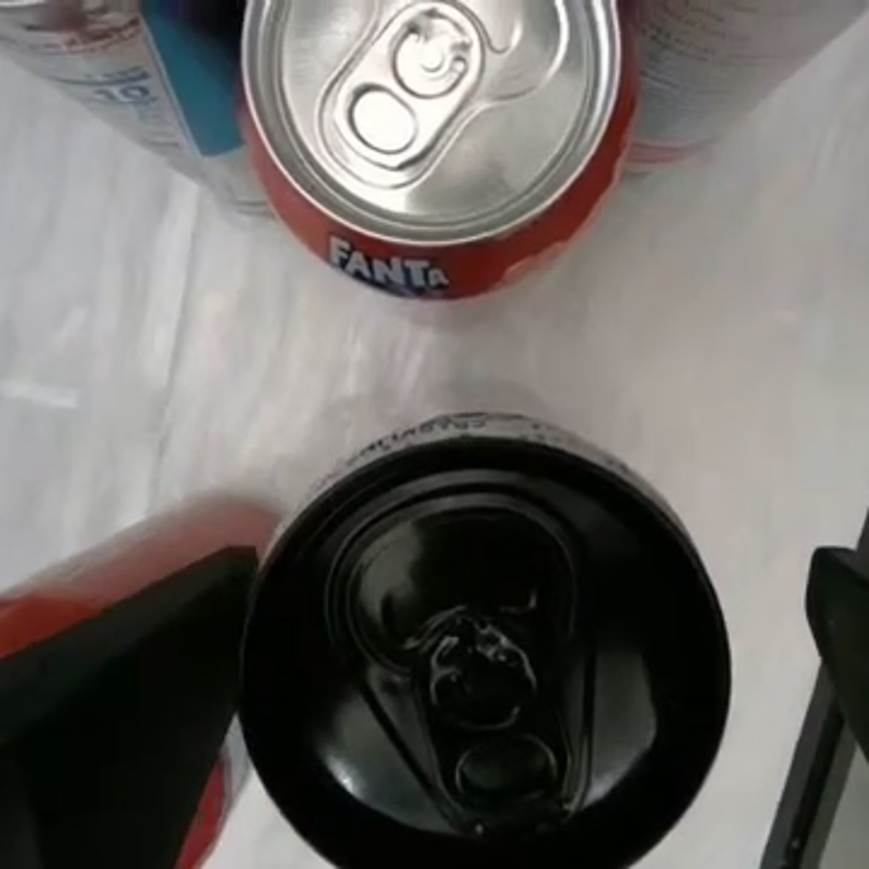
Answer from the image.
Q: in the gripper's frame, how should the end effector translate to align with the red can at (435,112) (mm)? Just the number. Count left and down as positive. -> [+13, -62]
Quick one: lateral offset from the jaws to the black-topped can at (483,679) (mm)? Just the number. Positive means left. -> +7
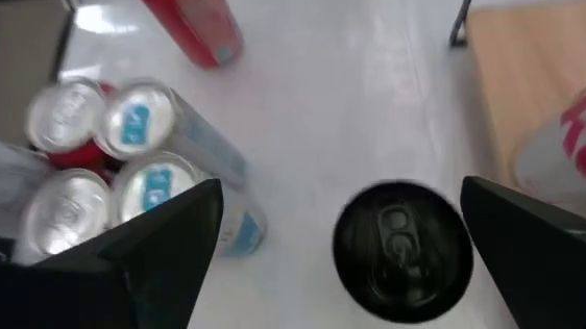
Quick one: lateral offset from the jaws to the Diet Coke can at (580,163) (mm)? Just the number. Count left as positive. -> -127
